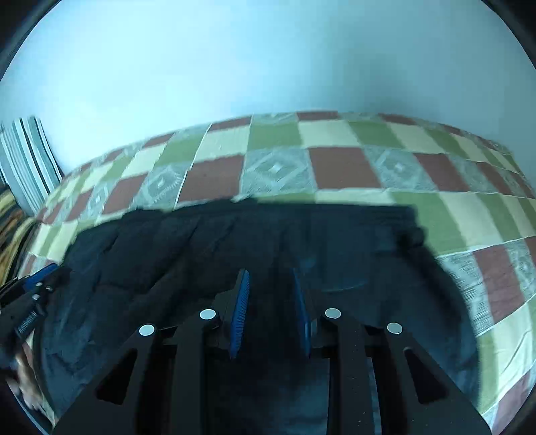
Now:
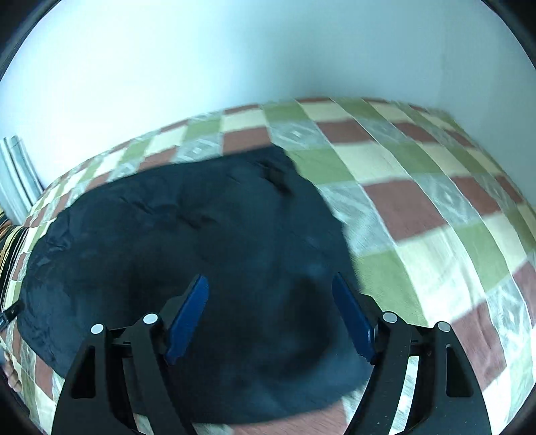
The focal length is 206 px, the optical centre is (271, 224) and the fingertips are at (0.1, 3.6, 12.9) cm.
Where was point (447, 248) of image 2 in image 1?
[521, 326]
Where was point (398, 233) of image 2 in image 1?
[497, 315]
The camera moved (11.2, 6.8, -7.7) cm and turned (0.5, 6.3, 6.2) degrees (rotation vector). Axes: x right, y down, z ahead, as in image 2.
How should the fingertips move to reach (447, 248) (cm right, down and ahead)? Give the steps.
Same point in image 1: (521, 326)
Lens distortion: too large to triangulate
Estimated depth ≈ 18.1 cm
Right of the camera ≈ 21.5 cm
Down from the camera ≈ 3.0 cm
From the fingertips = (right, down, depth) - fingertips = (21.5, 3.0, 18.1) - (0.1, 3.6, 12.9) = (21.4, -0.6, 5.2) cm
Between the fingers? no
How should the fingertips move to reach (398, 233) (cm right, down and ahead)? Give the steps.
Same point in image 1: (497, 315)
Lens distortion: too large to triangulate
Estimated depth ≈ 20.9 cm
Right of the camera ≈ 15.1 cm
Down from the camera ≈ 1.1 cm
From the fingertips = (right, down, depth) - fingertips = (15.1, 1.1, 20.9) - (0.1, 3.6, 12.9) = (15.0, -2.5, 8.0) cm
Between the fingers? no
